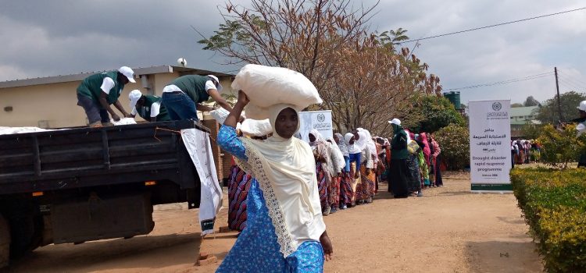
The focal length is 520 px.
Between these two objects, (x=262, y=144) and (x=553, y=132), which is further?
(x=553, y=132)

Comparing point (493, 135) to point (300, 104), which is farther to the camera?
point (493, 135)

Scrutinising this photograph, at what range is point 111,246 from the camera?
8.56m

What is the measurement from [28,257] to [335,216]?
548 centimetres

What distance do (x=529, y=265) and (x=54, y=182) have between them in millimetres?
5344

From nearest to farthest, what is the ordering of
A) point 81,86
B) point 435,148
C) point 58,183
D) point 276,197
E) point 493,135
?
point 276,197 < point 58,183 < point 81,86 < point 493,135 < point 435,148

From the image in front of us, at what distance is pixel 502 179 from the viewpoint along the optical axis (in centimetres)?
1266

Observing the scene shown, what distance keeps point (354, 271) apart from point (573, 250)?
2.85m

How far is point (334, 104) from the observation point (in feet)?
48.3

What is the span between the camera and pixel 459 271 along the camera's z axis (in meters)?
5.46

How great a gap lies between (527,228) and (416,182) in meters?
5.64

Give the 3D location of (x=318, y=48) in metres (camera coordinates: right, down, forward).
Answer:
(0.57, -1.97, 11.77)

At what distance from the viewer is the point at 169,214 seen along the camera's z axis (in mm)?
12477

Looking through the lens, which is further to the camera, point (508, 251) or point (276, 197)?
point (508, 251)

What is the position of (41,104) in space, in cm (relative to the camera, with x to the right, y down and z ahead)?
(-864, -109, 1805)

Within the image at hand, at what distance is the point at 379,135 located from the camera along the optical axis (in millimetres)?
17812

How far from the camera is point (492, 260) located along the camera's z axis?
5.89 metres

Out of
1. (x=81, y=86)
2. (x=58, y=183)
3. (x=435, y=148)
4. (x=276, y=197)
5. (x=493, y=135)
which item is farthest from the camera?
(x=435, y=148)

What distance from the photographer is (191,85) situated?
6.69m

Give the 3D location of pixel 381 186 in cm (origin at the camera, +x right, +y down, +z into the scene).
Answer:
(291, 165, 1719)

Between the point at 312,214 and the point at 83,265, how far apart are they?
479 cm

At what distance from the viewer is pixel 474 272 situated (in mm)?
5430

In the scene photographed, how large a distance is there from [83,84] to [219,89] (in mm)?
2009
